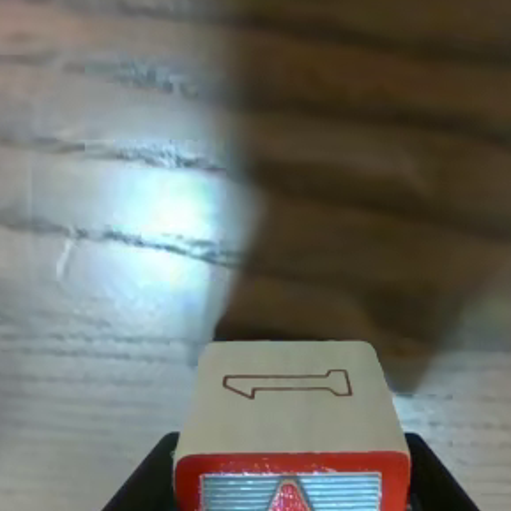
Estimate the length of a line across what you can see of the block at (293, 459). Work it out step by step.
Actual size ≈ 3.1 cm
Endpoints: (175, 459), (409, 459)
Size in pixels = 409 − 175 = 234 px
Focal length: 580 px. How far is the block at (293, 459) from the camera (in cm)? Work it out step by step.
Depth = focal length × actual size / size in pixels = 580 × 3.1 / 234 = 7.7 cm
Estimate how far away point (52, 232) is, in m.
0.09
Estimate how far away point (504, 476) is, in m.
0.11
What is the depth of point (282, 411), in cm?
8.3
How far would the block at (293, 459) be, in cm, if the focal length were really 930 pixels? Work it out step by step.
Depth = focal length × actual size / size in pixels = 930 × 3.1 / 234 = 12.3 cm
